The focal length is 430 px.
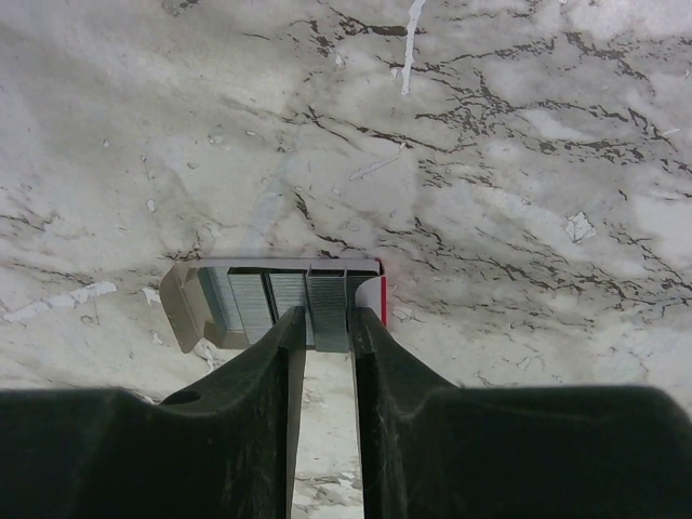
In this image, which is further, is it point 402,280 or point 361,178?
point 402,280

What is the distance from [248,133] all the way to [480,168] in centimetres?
7.0

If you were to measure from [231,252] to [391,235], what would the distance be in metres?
0.06

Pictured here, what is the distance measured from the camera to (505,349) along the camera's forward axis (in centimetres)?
17.3

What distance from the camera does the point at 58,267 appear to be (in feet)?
0.55

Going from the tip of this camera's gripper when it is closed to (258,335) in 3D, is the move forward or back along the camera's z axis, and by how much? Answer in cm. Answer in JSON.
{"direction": "forward", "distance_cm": 2.1}

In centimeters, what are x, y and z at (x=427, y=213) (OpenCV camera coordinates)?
(2.6, -1.5, 13.8)

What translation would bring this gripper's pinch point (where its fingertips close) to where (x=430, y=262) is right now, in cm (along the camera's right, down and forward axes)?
(3.6, -1.8, 0.1)

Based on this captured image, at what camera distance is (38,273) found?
0.17m

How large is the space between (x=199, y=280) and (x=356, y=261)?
5.8cm

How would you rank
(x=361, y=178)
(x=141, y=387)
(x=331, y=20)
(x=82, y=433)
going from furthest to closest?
(x=141, y=387) → (x=361, y=178) → (x=331, y=20) → (x=82, y=433)

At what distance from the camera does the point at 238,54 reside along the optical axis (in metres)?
0.11

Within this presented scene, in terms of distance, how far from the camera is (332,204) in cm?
13.9

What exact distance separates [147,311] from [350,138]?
4.52 inches

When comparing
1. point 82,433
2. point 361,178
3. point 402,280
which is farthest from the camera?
point 402,280

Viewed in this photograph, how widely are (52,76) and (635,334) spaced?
0.709 ft

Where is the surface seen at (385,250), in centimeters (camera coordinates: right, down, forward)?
(1.3, -0.4, 14.9)

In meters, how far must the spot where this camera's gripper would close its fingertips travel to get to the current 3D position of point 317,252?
0.02

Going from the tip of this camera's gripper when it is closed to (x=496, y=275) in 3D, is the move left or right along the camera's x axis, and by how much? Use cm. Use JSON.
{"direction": "right", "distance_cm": 6.0}

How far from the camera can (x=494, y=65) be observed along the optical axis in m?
0.11

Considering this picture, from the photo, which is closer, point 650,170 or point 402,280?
point 650,170

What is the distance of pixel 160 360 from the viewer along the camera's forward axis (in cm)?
19.7

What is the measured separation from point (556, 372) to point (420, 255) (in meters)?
0.09

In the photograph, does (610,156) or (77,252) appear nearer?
(610,156)

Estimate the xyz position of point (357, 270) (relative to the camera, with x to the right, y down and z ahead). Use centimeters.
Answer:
(0.3, 0.3, 14.6)

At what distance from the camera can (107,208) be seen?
0.483 ft

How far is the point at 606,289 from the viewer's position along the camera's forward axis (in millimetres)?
151
